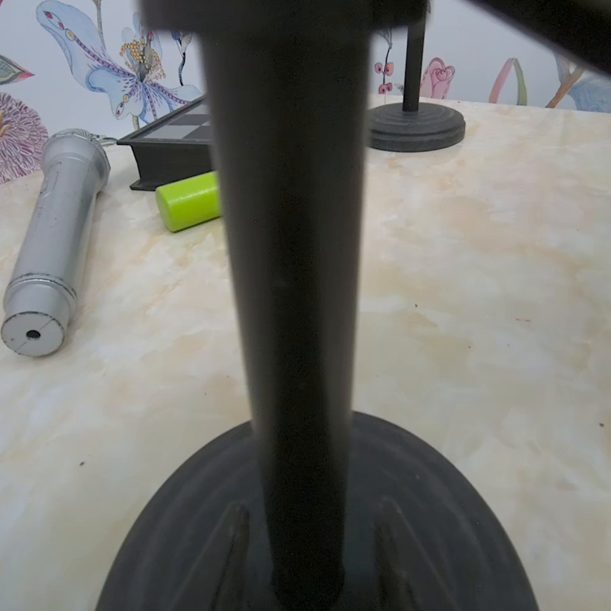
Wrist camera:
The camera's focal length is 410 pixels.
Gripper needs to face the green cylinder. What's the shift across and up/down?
Left: 0.088 m, then up: 0.010 m
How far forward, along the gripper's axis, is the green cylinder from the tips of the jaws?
0.222 m
